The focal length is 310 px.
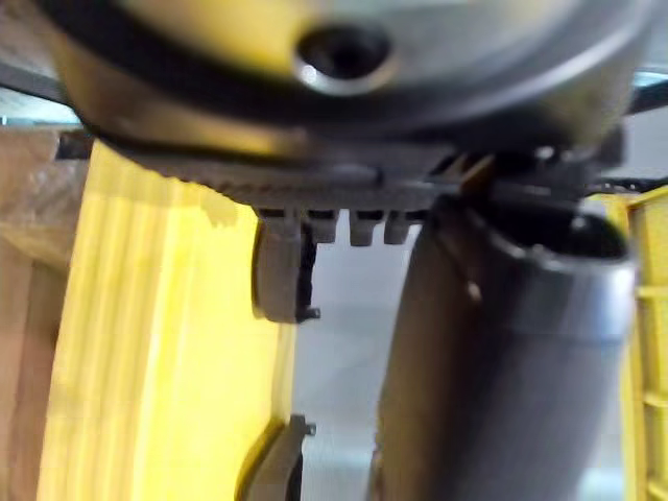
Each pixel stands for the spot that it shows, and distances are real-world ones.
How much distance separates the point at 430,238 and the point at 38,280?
443mm

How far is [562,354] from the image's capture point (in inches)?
1.90

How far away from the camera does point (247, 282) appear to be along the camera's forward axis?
0.838 ft

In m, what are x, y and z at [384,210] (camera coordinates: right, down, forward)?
(0.010, -0.016, 0.085)

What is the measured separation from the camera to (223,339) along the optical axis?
21.9 cm

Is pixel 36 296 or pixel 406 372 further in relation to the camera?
pixel 36 296

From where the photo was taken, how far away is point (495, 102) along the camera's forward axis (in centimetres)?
4.9

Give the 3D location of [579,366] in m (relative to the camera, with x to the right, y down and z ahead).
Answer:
(0.037, 0.016, 0.050)

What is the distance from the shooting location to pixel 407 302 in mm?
72

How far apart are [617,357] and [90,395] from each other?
0.173 meters

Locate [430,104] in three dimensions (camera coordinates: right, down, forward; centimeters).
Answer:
(1.3, -2.6, 5.0)

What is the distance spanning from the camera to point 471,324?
0.051 meters

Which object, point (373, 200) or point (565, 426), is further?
point (373, 200)

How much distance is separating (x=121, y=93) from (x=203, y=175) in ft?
0.059

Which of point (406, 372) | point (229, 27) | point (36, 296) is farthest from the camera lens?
point (36, 296)

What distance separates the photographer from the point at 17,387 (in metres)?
0.315

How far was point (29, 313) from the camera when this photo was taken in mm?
324

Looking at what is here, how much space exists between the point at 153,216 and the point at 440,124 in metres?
0.140

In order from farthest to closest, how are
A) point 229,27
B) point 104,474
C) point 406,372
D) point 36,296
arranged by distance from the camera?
point 36,296 > point 104,474 > point 406,372 > point 229,27

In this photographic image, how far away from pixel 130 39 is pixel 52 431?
0.507 ft

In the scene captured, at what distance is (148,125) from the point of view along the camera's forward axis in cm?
5.4

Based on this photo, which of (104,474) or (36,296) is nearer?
(104,474)
